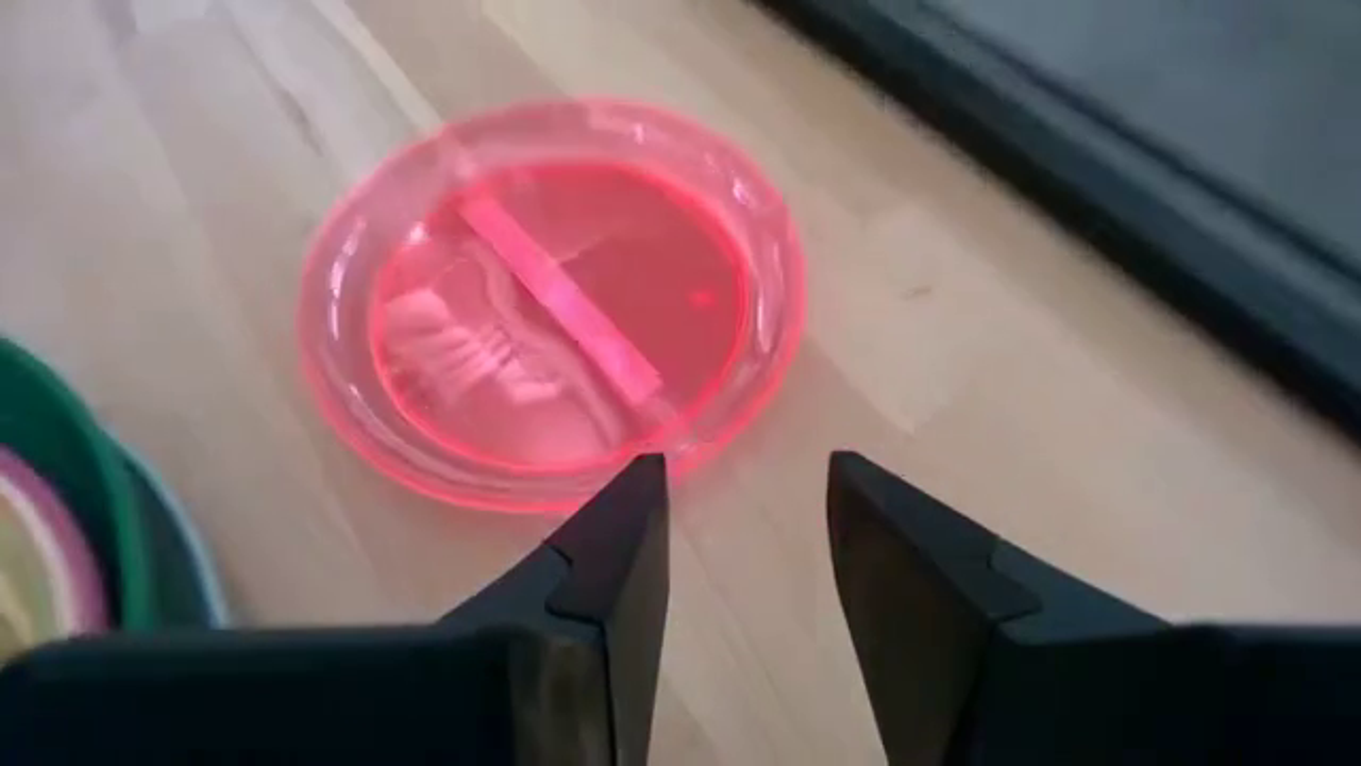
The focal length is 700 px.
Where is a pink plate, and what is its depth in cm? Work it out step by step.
Position in the image: (556, 301)
Opposite edges: (309, 383), (790, 225)
Size in pixels = √((790 - 309)² + (383 - 225)²) = 506 px
True size ≈ 16.4 cm
Distance = focal length · true size / size in pixels = 700 · 16.4 / 506 = 22.7 cm
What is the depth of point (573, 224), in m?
0.242
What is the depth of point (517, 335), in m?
0.220
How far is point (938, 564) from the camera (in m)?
0.070
